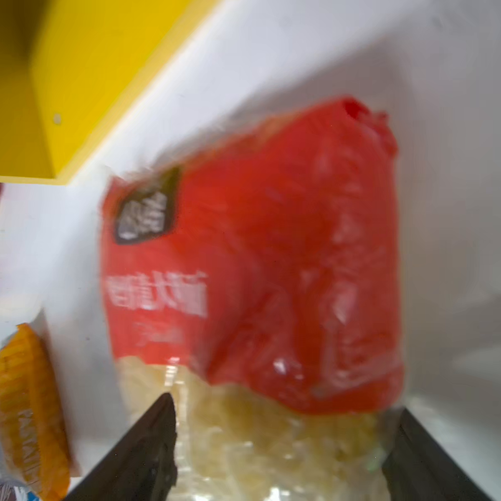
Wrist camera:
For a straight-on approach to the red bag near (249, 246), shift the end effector 1 centimeter left and 5 centimeters up.
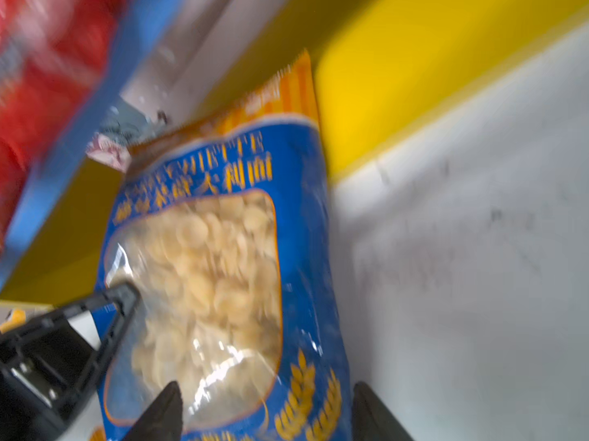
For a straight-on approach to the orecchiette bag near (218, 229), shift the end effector 3 centimeters left and 2 centimeters up.
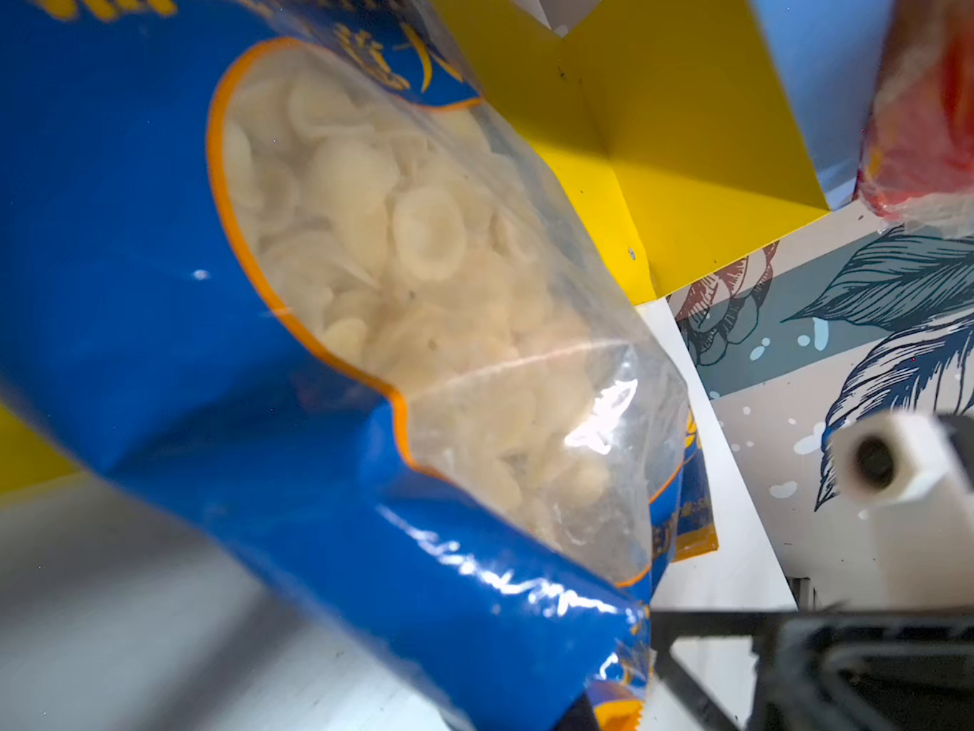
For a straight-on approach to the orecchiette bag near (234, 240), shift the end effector 4 centimeters left and 8 centimeters up.
